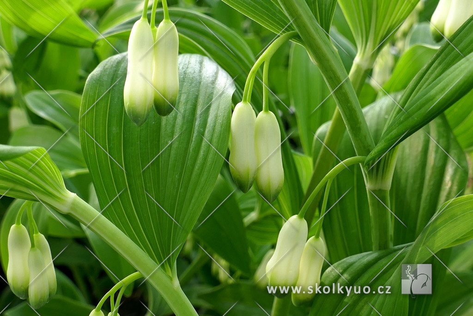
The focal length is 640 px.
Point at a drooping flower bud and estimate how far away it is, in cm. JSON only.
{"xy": [139, 73], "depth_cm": 12.0}
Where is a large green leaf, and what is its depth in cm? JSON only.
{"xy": [156, 152], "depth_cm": 14.5}
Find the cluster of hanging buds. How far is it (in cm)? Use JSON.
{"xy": [30, 262], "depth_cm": 13.7}
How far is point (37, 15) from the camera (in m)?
0.176
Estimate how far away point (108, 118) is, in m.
0.146
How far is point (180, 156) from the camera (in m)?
0.142
